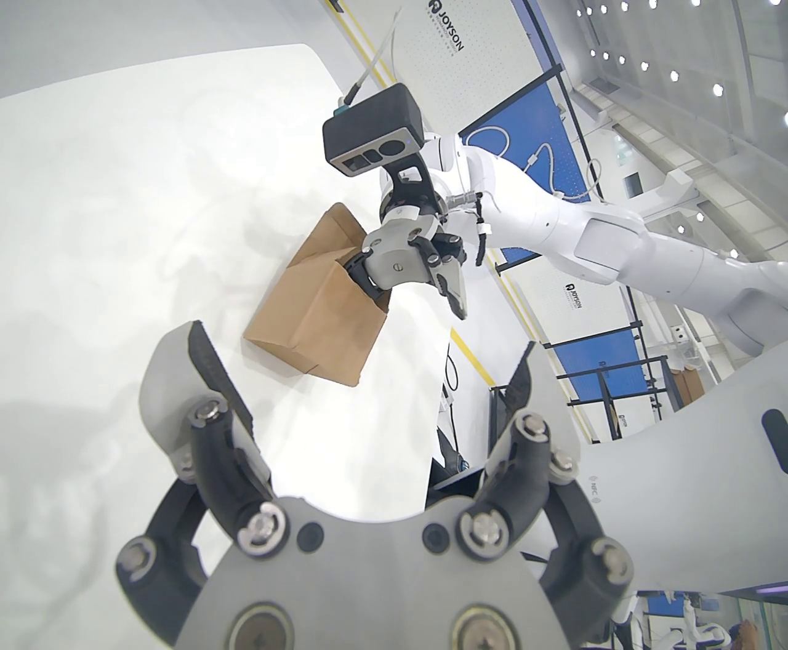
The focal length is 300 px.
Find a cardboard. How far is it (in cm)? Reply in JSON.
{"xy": [316, 321], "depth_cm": 24.4}
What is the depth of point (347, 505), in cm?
31.5
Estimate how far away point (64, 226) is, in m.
0.189
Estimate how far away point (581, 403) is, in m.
3.052
